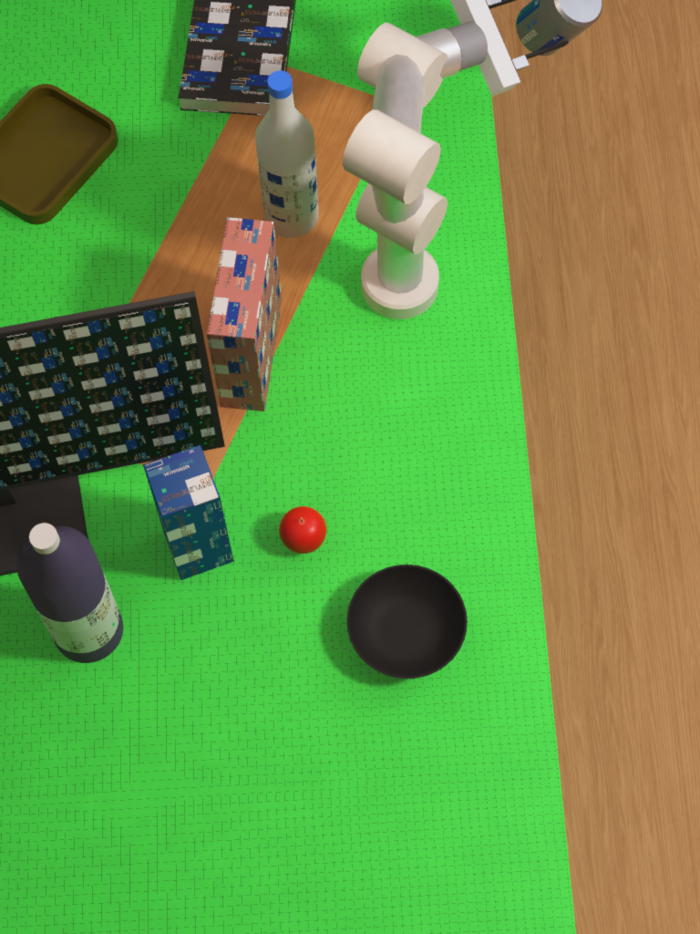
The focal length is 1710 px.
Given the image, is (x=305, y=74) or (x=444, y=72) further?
(x=305, y=74)

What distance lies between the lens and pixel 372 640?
6.897 feet

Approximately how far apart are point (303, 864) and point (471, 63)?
40.33 inches

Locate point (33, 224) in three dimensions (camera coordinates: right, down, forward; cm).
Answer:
(-43.9, -33.5, 236.5)

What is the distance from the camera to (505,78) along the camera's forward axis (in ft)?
7.22

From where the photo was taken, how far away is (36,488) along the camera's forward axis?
219.1 centimetres

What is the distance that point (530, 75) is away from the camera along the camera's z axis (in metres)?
3.44

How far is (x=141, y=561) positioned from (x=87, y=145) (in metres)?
0.64

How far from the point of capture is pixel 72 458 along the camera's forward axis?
2076mm

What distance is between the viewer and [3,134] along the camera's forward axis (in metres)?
2.42

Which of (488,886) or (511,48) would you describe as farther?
(511,48)

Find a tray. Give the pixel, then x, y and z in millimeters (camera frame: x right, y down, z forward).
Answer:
(50, 151), at (-423, -445, 2410)

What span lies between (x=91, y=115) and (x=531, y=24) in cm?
63.4

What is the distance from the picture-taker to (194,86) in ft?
7.94

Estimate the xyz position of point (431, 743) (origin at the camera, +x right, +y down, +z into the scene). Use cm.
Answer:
(9.8, 33.3, 205.6)

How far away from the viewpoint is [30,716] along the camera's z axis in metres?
2.08

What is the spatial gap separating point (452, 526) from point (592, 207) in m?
1.32

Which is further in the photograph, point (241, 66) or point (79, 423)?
point (241, 66)
